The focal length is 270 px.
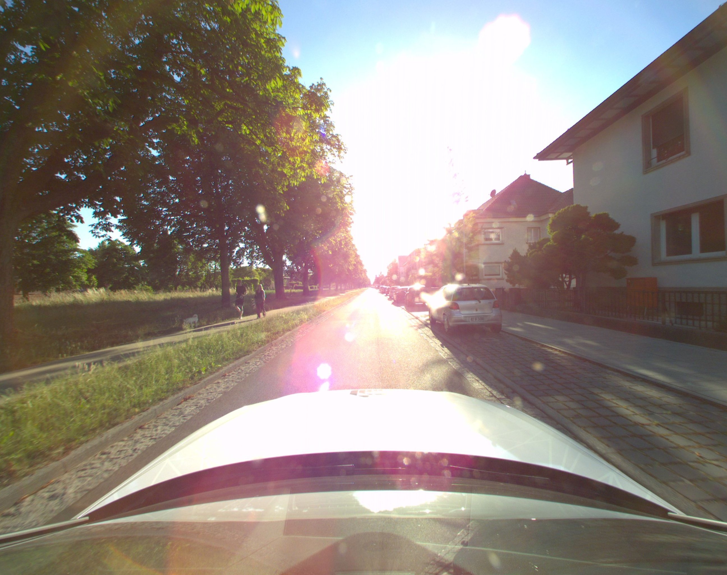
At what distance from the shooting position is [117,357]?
573 centimetres

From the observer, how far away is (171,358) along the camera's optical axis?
5012mm

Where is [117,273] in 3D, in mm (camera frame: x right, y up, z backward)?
(-31979, 1586, -34722)

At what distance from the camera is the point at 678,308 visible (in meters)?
8.54

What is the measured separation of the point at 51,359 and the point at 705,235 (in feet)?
62.5

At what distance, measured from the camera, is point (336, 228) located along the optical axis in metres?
20.8

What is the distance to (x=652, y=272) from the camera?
9.27 metres

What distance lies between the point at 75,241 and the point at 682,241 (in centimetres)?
2105

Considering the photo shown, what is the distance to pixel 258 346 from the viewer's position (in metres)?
6.83

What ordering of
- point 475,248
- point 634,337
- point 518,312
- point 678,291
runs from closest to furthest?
point 634,337
point 678,291
point 518,312
point 475,248

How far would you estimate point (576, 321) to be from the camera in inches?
346

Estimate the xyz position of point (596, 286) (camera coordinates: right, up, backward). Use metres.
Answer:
(9.65, -0.03, -11.54)

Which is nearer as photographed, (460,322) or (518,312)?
(460,322)

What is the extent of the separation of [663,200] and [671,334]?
5.60m

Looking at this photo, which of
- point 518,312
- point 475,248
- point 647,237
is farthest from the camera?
point 475,248

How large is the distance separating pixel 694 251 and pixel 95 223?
20728 millimetres

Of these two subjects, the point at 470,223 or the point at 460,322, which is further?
the point at 470,223

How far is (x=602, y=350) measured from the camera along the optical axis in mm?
5491

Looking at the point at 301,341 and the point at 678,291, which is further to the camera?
the point at 678,291

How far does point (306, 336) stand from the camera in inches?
328

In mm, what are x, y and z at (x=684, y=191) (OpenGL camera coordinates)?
(9578, 2826, -8238)

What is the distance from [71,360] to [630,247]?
16.2m

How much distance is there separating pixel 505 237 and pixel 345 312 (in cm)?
1666
